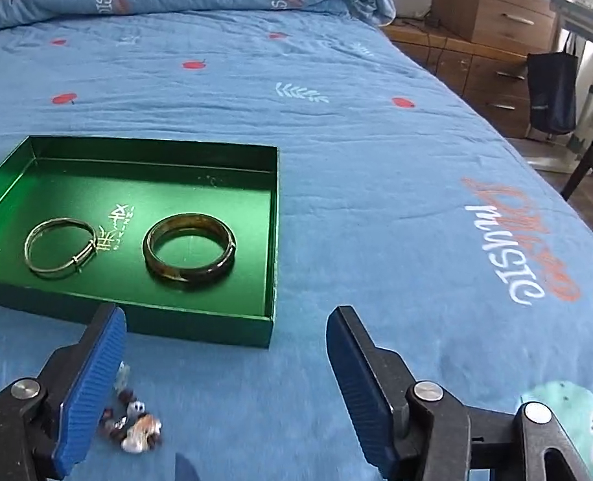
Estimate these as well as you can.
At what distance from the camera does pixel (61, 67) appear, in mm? 635 mm
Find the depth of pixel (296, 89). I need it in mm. 629 mm
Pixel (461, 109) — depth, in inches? 27 in
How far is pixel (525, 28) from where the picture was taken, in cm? 136 cm
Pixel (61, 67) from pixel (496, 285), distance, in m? 0.81 m
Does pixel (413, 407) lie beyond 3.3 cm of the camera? yes
